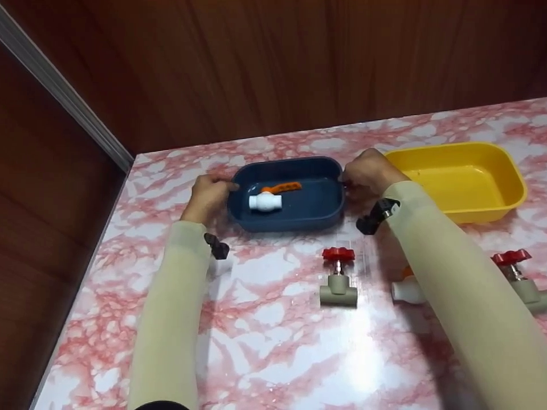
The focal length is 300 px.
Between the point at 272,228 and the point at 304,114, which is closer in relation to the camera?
the point at 272,228

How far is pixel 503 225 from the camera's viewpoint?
55.4 centimetres

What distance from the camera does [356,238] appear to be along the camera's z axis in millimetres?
600

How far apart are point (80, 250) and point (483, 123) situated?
103.8 cm

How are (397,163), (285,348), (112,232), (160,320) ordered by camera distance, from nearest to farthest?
(160,320) < (285,348) < (397,163) < (112,232)

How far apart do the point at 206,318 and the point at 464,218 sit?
1.737 feet

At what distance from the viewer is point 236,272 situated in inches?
24.26

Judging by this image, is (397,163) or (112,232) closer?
(397,163)

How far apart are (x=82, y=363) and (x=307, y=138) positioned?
69.9cm

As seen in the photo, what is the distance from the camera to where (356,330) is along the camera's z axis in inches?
19.95

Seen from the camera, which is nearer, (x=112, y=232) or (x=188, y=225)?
(x=188, y=225)

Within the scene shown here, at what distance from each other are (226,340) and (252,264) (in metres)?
0.150

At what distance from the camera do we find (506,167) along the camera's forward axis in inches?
22.06

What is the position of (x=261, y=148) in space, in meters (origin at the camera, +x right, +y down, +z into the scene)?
(-0.032, -0.153, 0.812)

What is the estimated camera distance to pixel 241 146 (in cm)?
83.8

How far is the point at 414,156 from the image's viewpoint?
614 mm

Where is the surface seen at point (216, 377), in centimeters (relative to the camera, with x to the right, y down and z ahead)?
(-9.9, 29.6, 51.3)

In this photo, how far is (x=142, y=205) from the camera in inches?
30.92

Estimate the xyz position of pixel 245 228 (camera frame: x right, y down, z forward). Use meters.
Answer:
(-0.061, 0.051, 0.667)

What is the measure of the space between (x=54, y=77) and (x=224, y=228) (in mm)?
519

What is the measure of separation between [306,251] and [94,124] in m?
0.641

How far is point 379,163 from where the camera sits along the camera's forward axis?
1.608 feet

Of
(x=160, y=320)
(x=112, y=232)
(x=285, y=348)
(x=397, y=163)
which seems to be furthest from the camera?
(x=112, y=232)
